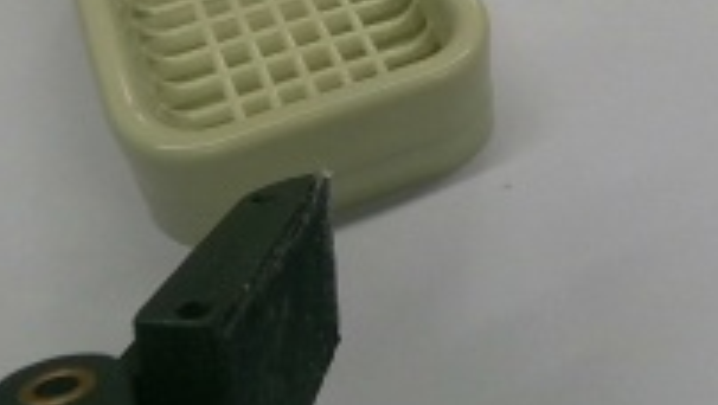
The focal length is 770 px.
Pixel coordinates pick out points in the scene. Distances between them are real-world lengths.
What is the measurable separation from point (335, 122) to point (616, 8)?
10.2cm

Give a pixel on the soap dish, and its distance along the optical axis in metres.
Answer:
[264,5], 0.202 metres

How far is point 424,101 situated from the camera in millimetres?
167

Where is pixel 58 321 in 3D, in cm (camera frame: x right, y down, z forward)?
(-6.2, 2.5, 17.7)

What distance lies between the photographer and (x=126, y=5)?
0.196 meters

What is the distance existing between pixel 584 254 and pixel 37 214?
0.417ft

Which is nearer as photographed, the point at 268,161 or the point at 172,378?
the point at 172,378

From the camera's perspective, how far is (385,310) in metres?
0.169

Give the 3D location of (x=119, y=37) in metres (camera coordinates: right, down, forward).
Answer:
(-0.051, -0.036, 0.179)

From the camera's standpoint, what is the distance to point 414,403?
0.157m

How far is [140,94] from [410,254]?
0.219 ft

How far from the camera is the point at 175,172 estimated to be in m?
0.162

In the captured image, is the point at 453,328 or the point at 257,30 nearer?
the point at 453,328

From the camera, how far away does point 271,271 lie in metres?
0.082

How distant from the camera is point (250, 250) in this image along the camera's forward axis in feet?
0.278

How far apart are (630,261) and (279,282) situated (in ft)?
0.360

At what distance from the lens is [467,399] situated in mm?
156

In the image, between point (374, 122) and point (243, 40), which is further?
point (243, 40)
